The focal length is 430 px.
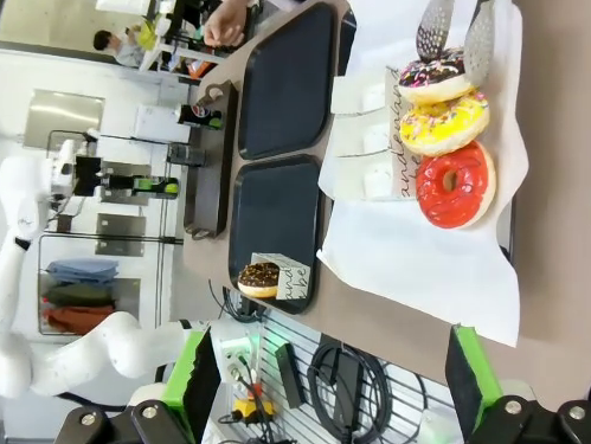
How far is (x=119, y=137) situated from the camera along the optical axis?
3617 mm

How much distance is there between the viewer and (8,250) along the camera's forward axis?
80.2cm

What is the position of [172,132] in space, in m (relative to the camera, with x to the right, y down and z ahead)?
(-1.109, -0.800, 3.683)

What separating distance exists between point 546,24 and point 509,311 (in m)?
0.29

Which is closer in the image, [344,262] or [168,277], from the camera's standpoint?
[344,262]

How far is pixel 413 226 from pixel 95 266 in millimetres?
3372

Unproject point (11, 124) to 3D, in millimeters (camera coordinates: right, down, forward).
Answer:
(-2523, -837, 3143)

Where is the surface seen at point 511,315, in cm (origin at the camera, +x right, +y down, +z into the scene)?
(18.9, 8.3, 33.9)

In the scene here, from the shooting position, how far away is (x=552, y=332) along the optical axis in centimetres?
33.6

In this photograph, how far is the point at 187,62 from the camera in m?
3.12

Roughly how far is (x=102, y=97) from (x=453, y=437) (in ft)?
12.66

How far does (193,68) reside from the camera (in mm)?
3206

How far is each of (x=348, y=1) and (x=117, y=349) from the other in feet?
3.05

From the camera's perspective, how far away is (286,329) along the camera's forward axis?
1.02 metres

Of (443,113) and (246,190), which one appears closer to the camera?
(443,113)

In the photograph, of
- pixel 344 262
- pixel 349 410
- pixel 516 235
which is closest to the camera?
pixel 516 235

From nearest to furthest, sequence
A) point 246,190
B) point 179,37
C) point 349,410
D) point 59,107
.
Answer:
point 349,410 < point 246,190 < point 179,37 < point 59,107

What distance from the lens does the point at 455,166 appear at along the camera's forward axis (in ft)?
1.31

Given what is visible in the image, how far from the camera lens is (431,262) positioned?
1.478 feet

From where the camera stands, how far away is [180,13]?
2755 mm

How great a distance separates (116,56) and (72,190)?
3047 mm

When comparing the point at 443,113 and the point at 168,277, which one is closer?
the point at 443,113

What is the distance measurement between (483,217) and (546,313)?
0.368 ft
